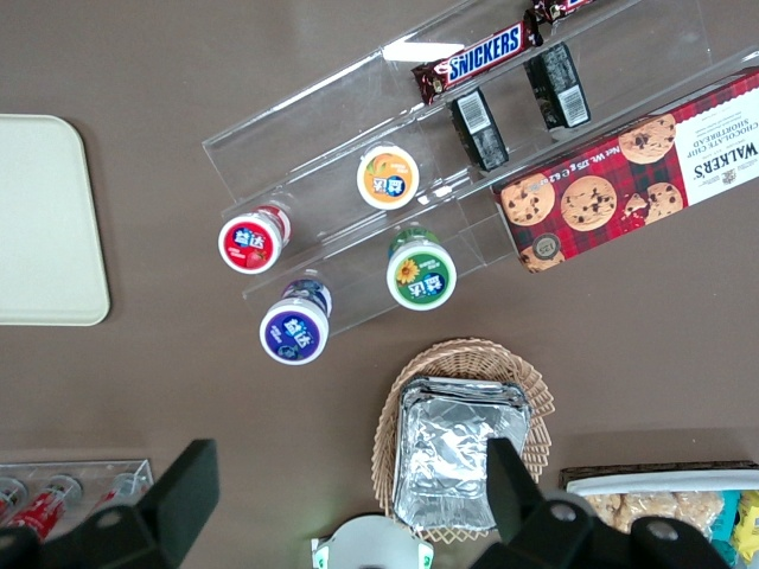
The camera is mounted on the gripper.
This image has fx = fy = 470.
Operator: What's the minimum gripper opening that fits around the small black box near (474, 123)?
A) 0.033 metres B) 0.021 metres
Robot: A
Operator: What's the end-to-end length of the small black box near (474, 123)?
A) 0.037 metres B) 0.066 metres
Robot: B
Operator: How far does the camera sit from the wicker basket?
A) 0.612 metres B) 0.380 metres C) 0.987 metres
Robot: A
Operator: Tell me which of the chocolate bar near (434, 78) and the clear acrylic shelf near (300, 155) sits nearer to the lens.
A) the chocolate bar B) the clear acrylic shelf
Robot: A
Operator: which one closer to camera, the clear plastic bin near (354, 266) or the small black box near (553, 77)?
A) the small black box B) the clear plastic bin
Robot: A
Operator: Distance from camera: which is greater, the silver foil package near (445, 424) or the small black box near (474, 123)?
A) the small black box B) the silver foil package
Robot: B
